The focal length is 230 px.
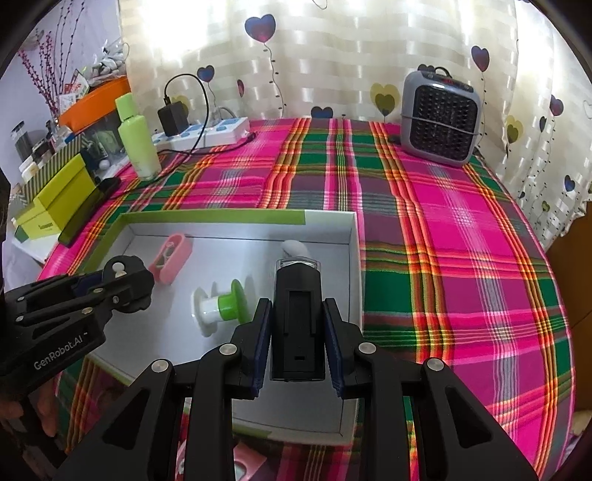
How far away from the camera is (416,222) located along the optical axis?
0.195 metres

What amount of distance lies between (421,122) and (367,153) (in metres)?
0.093

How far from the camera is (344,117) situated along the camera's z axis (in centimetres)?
41.2

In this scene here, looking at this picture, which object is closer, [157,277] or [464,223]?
[157,277]

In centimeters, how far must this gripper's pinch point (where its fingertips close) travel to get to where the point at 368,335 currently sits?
5.2

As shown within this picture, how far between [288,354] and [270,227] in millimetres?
108

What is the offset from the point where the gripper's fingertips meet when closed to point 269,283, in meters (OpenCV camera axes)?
(-0.020, -0.010, 0.038)

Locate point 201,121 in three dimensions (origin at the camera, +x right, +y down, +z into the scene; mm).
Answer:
(-235, -320, 477)

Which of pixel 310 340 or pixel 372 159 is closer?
pixel 310 340

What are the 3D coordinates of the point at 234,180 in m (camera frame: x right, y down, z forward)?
(-0.073, -0.084, 0.264)

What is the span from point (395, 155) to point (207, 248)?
0.275 m

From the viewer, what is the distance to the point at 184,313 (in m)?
0.155

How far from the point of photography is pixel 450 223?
0.193m

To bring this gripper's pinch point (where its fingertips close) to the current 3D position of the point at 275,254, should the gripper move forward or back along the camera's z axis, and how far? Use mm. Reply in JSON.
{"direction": "forward", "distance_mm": 54}

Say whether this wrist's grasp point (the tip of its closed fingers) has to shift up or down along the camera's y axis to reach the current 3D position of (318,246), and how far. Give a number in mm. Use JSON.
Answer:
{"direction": "up", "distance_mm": 38}

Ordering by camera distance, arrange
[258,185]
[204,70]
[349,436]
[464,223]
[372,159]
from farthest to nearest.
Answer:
[204,70], [372,159], [258,185], [464,223], [349,436]

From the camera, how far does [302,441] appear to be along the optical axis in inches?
3.23

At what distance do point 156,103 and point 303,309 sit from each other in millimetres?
626

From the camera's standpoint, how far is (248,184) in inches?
10.03

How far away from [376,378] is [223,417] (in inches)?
1.91

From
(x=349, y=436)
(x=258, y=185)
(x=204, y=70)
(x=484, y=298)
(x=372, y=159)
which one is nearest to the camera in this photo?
(x=349, y=436)

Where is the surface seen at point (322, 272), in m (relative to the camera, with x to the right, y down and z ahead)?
(0.021, 0.018, 0.169)

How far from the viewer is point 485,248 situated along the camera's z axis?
6.61 inches

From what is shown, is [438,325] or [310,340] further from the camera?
[438,325]

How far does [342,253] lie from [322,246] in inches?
0.69

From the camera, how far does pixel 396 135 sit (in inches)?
13.15

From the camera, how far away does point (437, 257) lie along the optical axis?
0.169m
